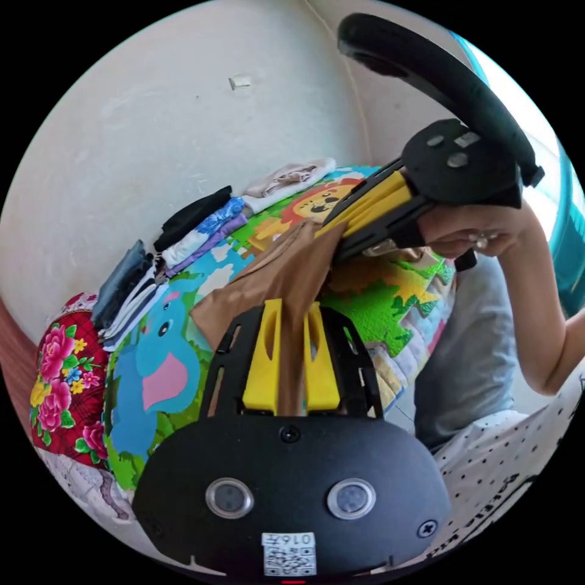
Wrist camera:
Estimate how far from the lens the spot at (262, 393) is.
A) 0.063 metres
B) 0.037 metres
A) 0.063 metres
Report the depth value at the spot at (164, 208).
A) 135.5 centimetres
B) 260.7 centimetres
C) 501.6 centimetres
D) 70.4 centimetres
D) 70.4 centimetres
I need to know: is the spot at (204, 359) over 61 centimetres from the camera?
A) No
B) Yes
A) No
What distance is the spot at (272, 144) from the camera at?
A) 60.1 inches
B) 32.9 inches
B) 32.9 inches
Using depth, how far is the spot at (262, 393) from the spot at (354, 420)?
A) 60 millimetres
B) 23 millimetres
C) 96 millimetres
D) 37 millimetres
D) 37 millimetres
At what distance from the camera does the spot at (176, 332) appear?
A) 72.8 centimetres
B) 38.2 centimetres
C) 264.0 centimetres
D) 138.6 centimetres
B) 38.2 centimetres
